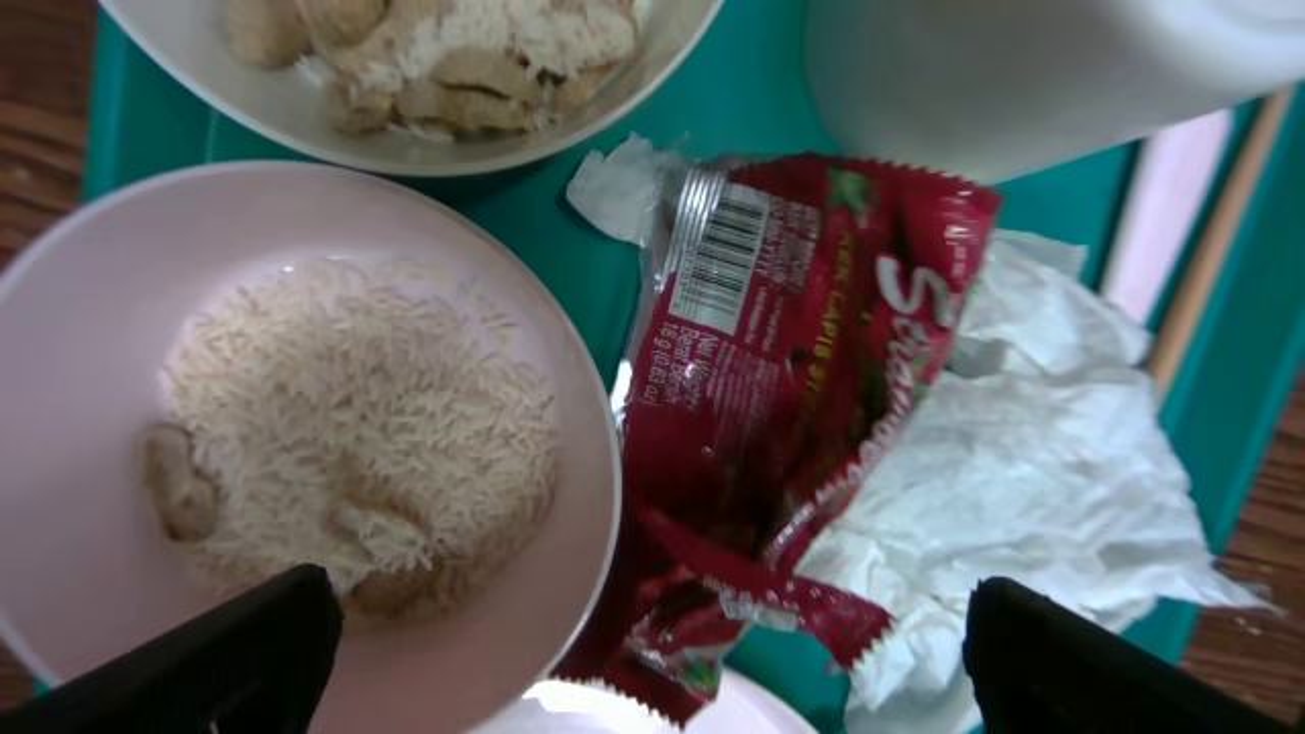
Question: in camera coordinates (x right, y forward, z up), what is the position of the rice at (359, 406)? use mm.
Answer: [-69, 154, -9]

Question: How many mm is the red shiny wrapper from the camera along each axis? The axes are x right, y forward, z up; give signed x, y, z.
Answer: [34, 134, 24]

